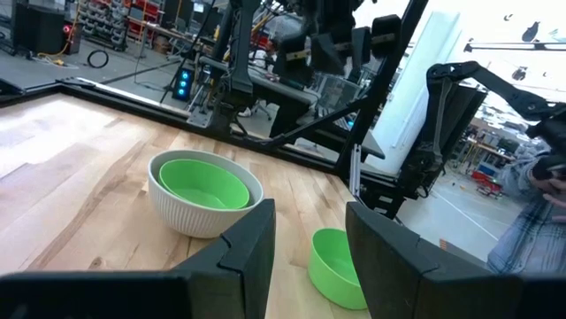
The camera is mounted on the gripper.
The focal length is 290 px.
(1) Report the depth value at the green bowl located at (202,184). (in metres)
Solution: 0.434 m
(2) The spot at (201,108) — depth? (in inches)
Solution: 30.6 in
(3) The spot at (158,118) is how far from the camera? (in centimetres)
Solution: 70.1 cm
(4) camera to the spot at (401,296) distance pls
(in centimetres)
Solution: 6.6 cm
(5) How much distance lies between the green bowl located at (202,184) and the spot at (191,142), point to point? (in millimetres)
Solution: 266 mm
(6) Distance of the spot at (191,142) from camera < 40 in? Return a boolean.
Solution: True
